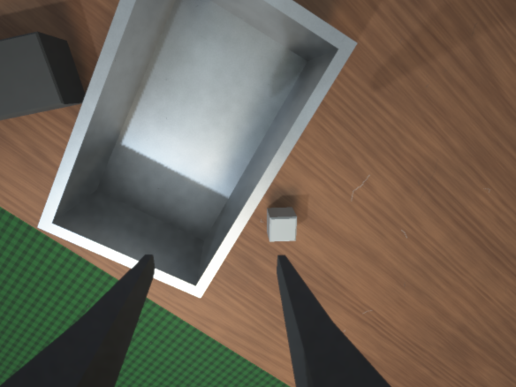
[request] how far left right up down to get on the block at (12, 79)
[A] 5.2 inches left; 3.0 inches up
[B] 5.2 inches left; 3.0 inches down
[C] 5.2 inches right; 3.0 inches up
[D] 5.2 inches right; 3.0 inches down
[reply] A
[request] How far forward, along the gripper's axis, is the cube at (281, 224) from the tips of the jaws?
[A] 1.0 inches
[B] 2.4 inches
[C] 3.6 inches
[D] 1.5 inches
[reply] C
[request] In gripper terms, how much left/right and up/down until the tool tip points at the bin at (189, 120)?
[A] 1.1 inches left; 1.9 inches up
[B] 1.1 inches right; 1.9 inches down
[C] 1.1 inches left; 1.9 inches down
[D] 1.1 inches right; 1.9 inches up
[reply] A
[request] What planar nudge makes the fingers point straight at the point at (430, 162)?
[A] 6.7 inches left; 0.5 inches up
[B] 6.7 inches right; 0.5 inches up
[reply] B
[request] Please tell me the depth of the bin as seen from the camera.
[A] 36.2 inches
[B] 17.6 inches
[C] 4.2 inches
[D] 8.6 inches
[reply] D
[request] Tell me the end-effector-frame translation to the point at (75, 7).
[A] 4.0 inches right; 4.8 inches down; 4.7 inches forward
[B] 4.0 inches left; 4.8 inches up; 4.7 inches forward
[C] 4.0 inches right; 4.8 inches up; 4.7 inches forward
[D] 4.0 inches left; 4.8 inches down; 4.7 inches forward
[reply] B
